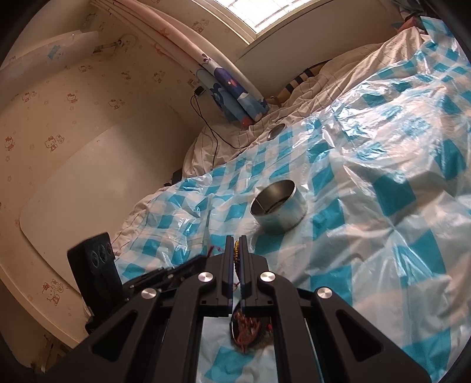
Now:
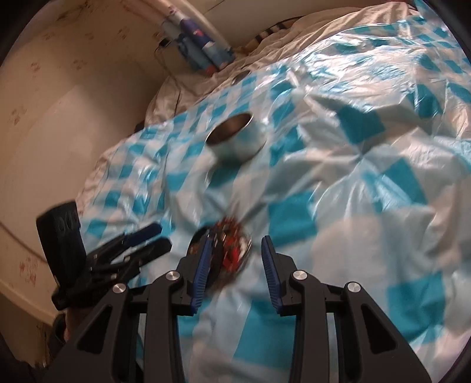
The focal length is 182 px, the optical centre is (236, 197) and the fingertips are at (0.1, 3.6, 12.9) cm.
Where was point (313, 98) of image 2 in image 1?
[352, 167]
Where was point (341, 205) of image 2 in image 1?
[374, 279]
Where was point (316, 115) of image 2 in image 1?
[355, 187]
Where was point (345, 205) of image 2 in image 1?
[378, 279]
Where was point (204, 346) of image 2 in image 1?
out of view
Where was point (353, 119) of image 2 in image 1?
[388, 190]
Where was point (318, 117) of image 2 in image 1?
[357, 189]
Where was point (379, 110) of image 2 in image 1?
[411, 179]
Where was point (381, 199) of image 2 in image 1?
[407, 272]
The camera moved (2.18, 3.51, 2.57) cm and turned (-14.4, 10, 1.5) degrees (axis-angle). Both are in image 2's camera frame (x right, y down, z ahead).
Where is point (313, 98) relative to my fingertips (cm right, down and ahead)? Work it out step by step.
In image 1: (352, 167)
Lens distortion: too large to triangulate
Depth: about 23.2 cm
Right of the camera: about 11.9 cm
Down from the camera: about -15.3 cm
Offset = (right, down, depth) - fingertips = (11.9, -15.3, 23.2) - (0.1, 3.6, 12.9) = (11.8, -18.9, 10.3) cm
Would the fingertips close on that exact spot? no
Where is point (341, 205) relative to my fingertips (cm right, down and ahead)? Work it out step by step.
In image 1: (374, 279)
Lens distortion: too large to triangulate
Depth: about 13.9 cm
Right of the camera: about 9.2 cm
Down from the camera: about 0.6 cm
Offset = (right, down, depth) - fingertips = (9.2, 0.6, 13.9) - (0.1, 3.6, 12.9) = (9.1, -3.0, 1.0) cm
Would the fingertips close on that exact spot? no
